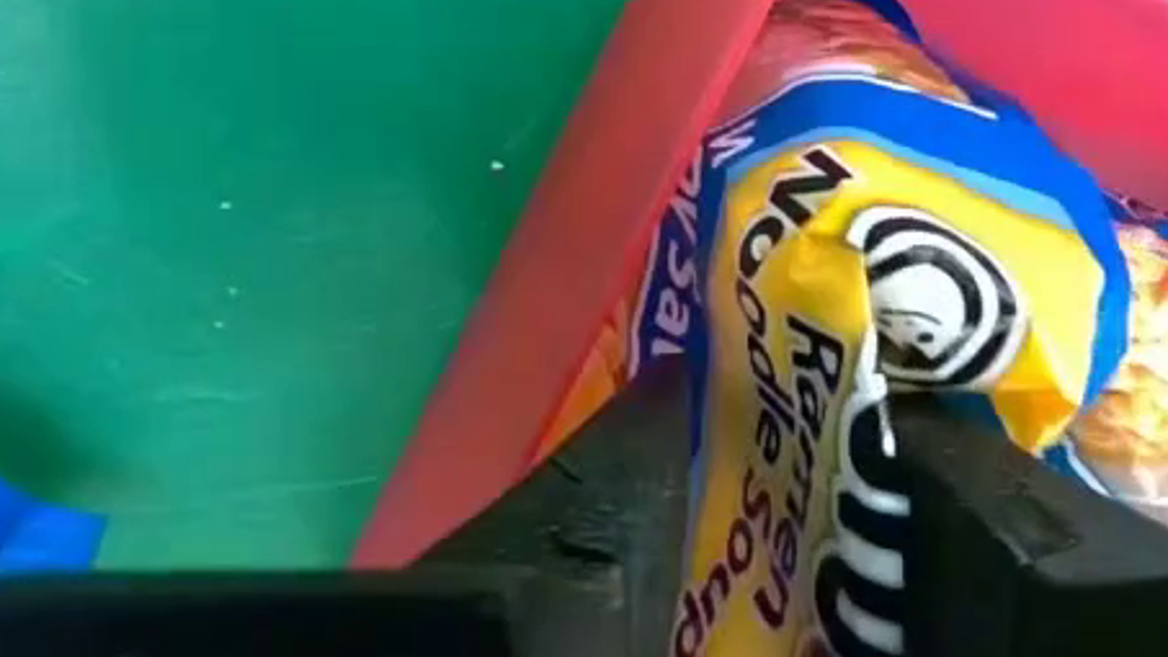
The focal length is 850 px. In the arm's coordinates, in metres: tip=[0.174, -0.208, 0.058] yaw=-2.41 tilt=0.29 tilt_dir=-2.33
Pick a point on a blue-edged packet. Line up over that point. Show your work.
Blue-edged packet: pixel (965, 313)
Where the gripper would land: (661, 245)
Gap right in the image ≈ 0.010 m
Gap up in the image ≈ 0.020 m (as if seen from straight overhead; perspective puts the point's pixel below the landing spot)
Image right, in the arm's axes = (cos(yaw), sin(yaw)) = (cos(-2.41), sin(-2.41)) = (-0.744, -0.668)
Image up, in the arm's axes = (-sin(yaw), cos(yaw)) = (0.668, -0.744)
Move = gap right × image right + gap up × image up = 0.010 × (-0.744, -0.668) + 0.020 × (0.668, -0.744) = (0.006, -0.022) m
New position = tip + move = (0.174, -0.208) + (0.006, -0.022) = (0.180, -0.230) m
Length of the move = √(0.006² + (-0.022)²) = 0.023 m
Already lined up (within 0.02 m)? 0.023 ≥ 0.02, so no
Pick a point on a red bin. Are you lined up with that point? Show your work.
Red bin: pixel (573, 184)
Where the gripper would land: (661, 245)
Gap right in the image ≈ -0.019 m
Gap up in the image ≈ 0.020 m
Image right, in the arm's axes = (cos(yaw), sin(yaw)) = (cos(-2.41), sin(-2.41)) = (-0.744, -0.668)
Image up, in the arm's axes = (-sin(yaw), cos(yaw)) = (0.668, -0.744)
Move = gap right × image right + gap up × image up = -0.019 × (-0.744, -0.668) + 0.020 × (0.668, -0.744) = (0.027, -0.002) m
New position = tip + move = (0.174, -0.208) + (0.027, -0.002) = (0.201, -0.210) m
Length of the move = √(0.027² + (-0.002)²) = 0.027 m
Lined up (within 0.02 m)? 0.027 ≥ 0.02, so no
